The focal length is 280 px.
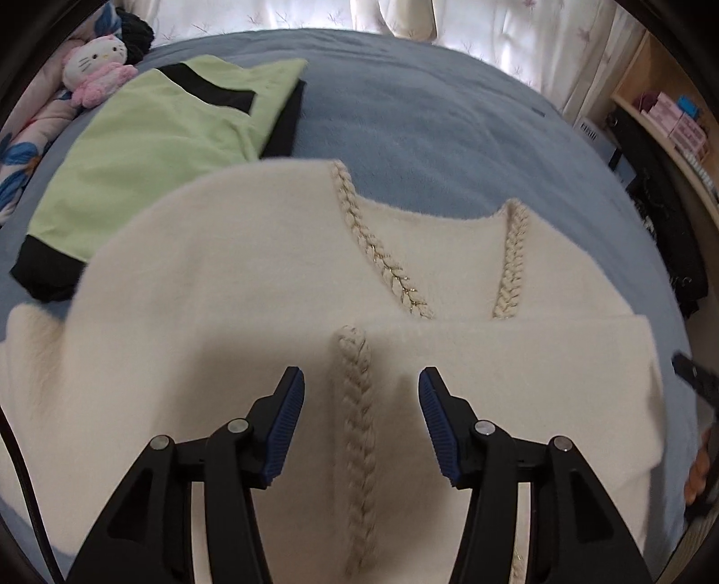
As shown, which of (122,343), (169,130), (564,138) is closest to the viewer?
(122,343)

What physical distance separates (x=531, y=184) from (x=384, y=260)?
0.264 m

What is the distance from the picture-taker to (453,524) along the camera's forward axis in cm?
10.9

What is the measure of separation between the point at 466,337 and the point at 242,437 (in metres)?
0.135

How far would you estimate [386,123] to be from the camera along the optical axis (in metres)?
0.269

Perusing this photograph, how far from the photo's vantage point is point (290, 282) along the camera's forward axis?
0.150 metres

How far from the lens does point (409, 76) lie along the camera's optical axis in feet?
1.160

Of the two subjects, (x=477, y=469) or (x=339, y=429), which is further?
(x=339, y=429)

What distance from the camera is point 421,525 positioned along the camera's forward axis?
10.8 centimetres

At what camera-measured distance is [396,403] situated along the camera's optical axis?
0.132 metres

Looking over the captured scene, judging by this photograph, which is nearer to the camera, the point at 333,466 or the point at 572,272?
the point at 333,466

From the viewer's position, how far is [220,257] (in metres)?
0.140

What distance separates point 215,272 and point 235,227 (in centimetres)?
2.8

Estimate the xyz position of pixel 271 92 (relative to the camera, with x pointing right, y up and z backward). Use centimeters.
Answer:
(-7.7, 18.8, -18.3)

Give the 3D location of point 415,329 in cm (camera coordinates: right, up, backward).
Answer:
(3.2, -1.4, -15.1)

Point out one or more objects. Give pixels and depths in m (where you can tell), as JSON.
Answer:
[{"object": "plush cat toy", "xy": [97, 68]}, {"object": "cream fuzzy cardigan", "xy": [252, 288], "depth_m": 0.142}]

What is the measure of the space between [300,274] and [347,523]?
0.441 ft

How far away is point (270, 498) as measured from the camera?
0.338 ft
